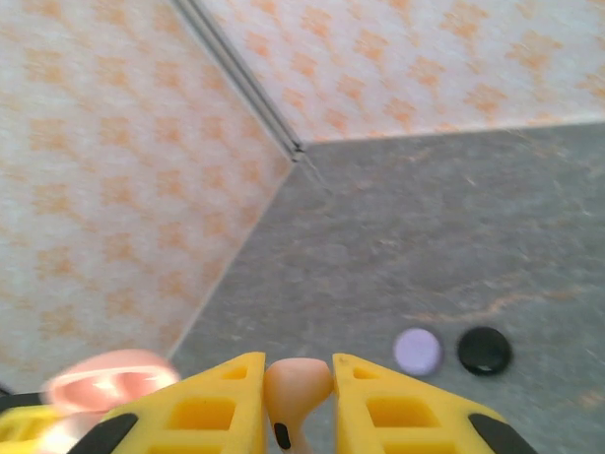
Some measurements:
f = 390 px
From this vantage point, how far off is point (209,299), in mm? Number only.
682
Estimate the distance between the camera and point (486,233). (Unit: mm) Number only.
468
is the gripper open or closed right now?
it's closed around a small peachy-pink object.
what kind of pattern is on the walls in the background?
orange floral print on a pale background
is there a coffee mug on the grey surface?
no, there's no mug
Need depth of the pink earbud at pixel (298,381) from the camera. (Unit: mm) Number only.
85
Which has the larger distance to the camera, point (252,157) or point (455,273)?
point (252,157)
